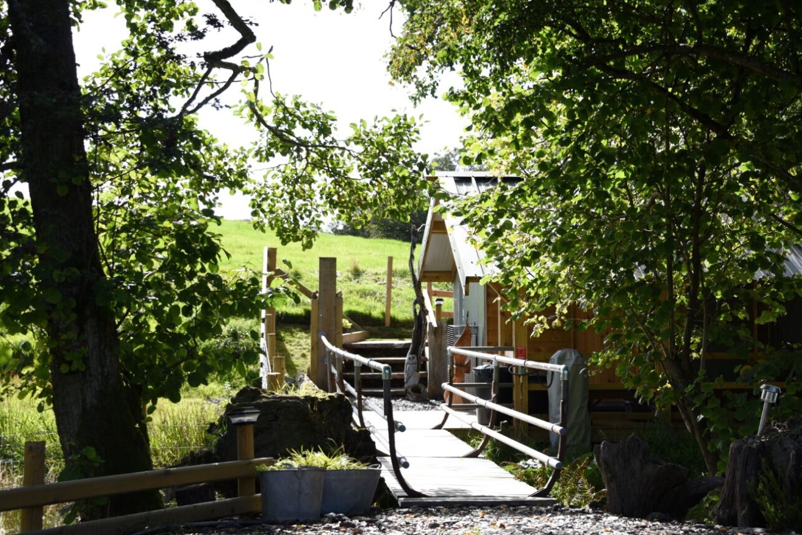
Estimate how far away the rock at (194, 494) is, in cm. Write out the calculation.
Endpoints: (173, 498), (215, 491)
Physical size ≈ 33.2 cm
Apparent size = √((215 − 173)² + (498 − 491)²) = 43 px
Focal length ≈ 950 px
Depth = focal length × physical size ÷ apparent size = 950 × 33.2 ÷ 43 = 733.5 cm
